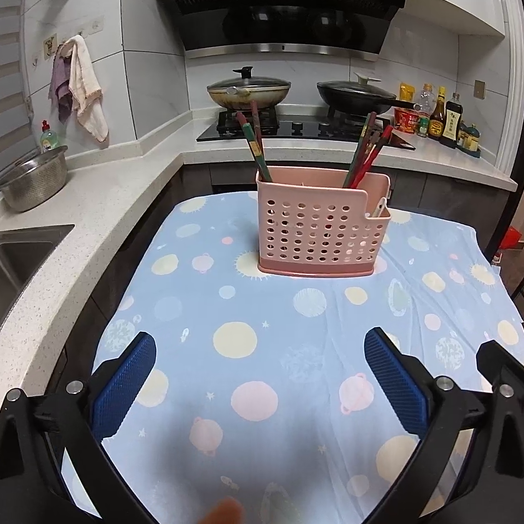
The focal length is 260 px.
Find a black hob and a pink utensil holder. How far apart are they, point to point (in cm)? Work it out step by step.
Black hob: pixel (309, 125), depth ≈ 89.7 cm
Pink utensil holder: pixel (316, 231), depth ≈ 33.0 cm
Difference across the image ≈ 49.2 cm
Depth difference = 89.7 - 33.0 = 56.7 cm
Total distance = √(difference across the image² + depth difference²) = √(49.2² + 56.7²) = 75.1 cm
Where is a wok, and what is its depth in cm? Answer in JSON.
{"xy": [348, 97], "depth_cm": 74.9}
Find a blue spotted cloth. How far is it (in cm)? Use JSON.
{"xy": [260, 404], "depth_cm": 23.8}
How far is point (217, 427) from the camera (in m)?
0.218
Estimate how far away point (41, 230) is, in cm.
41.4
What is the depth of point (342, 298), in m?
0.344
